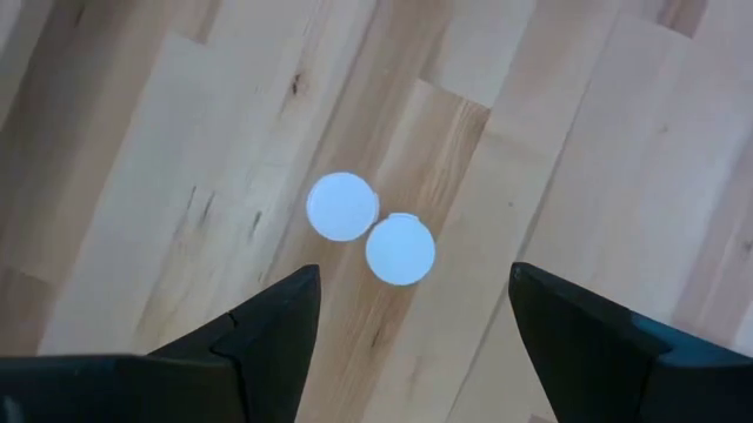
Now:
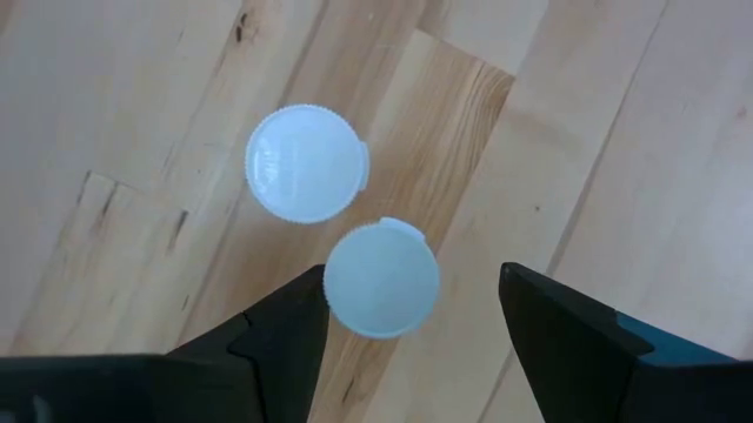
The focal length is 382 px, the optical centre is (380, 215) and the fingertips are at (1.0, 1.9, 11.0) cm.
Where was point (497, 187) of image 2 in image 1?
[480, 189]
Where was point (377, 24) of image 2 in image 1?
[390, 77]
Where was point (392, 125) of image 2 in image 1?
[402, 149]
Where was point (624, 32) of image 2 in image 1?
[572, 72]
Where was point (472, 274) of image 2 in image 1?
[464, 252]
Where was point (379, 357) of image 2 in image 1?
[399, 312]
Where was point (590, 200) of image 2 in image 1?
[550, 197]
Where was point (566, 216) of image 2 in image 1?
[532, 210]
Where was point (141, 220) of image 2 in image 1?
[230, 218]
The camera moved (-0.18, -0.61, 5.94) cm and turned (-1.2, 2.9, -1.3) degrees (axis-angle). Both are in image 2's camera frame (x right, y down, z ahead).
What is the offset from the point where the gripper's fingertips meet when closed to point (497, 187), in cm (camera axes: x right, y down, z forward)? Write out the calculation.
In image 1: (480, 189)
Lens distortion: small
Corrected for the turn = (480, 189) rotated by (1.2, -2.9, 1.3) degrees = (460, 183)
Parallax in x = 460 − 497 = -37 px
Pixels from centre = 460 − 380 = 80 px
Depth = (focal length × move right − pixels from centre × move ahead) ÷ parallax = (382 × (-0.18) − 80 × 5.94) ÷ (-37) = (-68.76 − 475.2) ÷ (-37) = -543.96 ÷ (-37) = 14.7 cm
Right of the camera = (x − centre x) × depth ÷ focal length = (497 − 380) × 14.7 ÷ 382 = 4.5 cm
Down from the camera = (y − centre y) × depth ÷ focal length = (187 − 215) × 14.7 ÷ 382 = -1.1 cm
Offset = (right, down, depth) − fingertips = (4.5, -1.1, 14.7) − (1.0, 1.9, 11.0) = (3.5, -3.0, 3.7) cm
Between the fingers? no
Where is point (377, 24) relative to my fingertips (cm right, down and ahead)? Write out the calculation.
In image 1: (390, 77)
Lens distortion: small
Corrected for the turn = (390, 77) rotated by (1.2, -2.9, 1.3) degrees = (374, 68)
Parallax in y = 68 − 24 = 44 px
Pixels from centre = 68 − 215 = -147 px
Depth = (focal length × move down − pixels from centre × move ahead) ÷ parallax = (382 × (-0.61) − (-147) × 5.94) ÷ 44 = (-233.02 − (-873.18)) ÷ 44 = 640.16 ÷ 44 = 14.5 cm
Right of the camera = (x − centre x) × depth ÷ focal length = (377 − 380) × 14.5 ÷ 382 = -0.1 cm
Down from the camera = (y − centre y) × depth ÷ focal length = (24 − 215) × 14.5 ÷ 382 = -7.2 cm
Offset = (right, down, depth) − fingertips = (-0.1, -7.2, 14.5) − (1.0, 1.9, 11.0) = (-1.1, -9.1, 3.5) cm
Between the fingers? no
